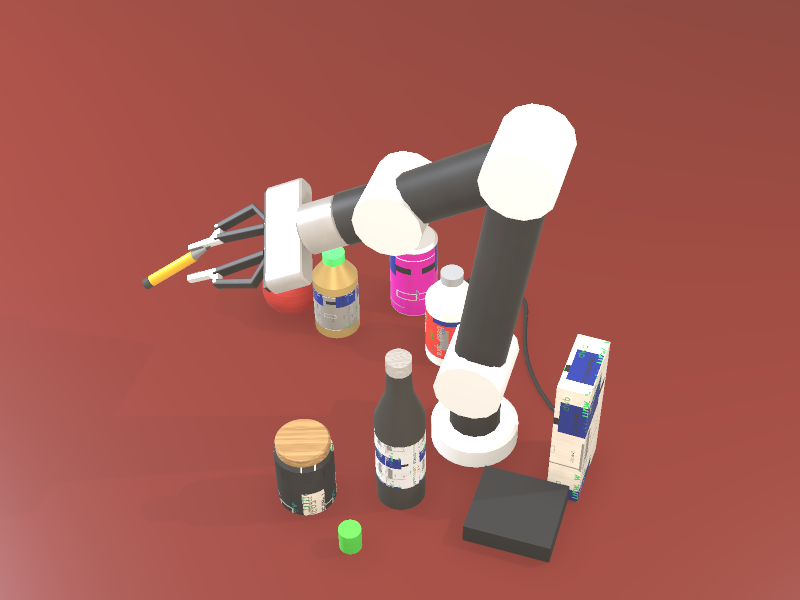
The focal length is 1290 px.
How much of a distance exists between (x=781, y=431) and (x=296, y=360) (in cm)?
64.0

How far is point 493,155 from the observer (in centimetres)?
128.4

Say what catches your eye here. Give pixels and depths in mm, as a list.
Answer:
- bottle (336, 295): 1718 mm
- box (516, 513): 1514 mm

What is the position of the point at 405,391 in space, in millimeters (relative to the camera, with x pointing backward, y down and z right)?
(-1437, 102, 6)

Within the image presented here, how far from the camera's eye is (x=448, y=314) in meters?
1.661

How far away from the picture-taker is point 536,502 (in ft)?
5.004

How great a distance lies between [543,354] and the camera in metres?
1.744

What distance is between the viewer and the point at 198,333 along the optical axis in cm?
178.3

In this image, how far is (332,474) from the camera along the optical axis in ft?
5.010

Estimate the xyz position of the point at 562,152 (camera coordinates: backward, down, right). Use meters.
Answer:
(-1.302, -0.149, 0.164)

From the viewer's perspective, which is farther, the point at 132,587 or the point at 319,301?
the point at 319,301

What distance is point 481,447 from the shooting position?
1.580 m

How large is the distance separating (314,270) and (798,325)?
671mm

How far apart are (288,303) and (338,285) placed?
92mm

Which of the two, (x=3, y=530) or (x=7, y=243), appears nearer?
(x=3, y=530)

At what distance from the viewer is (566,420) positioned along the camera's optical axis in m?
1.471

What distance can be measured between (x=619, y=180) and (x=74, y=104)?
36.53 inches
